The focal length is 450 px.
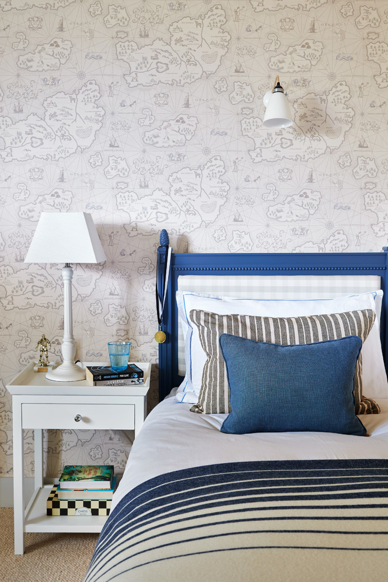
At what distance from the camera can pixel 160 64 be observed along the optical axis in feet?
7.02

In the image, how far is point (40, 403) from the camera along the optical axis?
184 cm

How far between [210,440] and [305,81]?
1.74 metres

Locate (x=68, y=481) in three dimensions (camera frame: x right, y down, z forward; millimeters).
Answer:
(-538, 816, 1922)

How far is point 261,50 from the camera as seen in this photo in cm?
213

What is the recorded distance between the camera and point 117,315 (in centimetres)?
222

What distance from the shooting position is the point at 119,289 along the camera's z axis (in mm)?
2213

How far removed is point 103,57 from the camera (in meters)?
2.14

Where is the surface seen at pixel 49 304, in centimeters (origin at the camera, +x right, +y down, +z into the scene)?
(-72, 7, 221)

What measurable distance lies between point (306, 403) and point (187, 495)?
1.79 ft

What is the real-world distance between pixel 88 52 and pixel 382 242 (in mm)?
1694

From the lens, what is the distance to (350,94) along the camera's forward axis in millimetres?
2154

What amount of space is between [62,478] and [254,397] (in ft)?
3.41

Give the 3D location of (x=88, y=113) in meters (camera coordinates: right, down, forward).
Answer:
(-0.51, -0.85, 2.15)

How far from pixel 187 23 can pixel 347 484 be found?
207cm

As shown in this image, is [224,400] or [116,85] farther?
[116,85]

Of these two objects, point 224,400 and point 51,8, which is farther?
point 51,8

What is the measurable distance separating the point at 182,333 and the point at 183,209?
603mm

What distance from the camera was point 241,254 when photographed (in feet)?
7.05

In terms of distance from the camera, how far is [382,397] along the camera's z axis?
6.01 feet
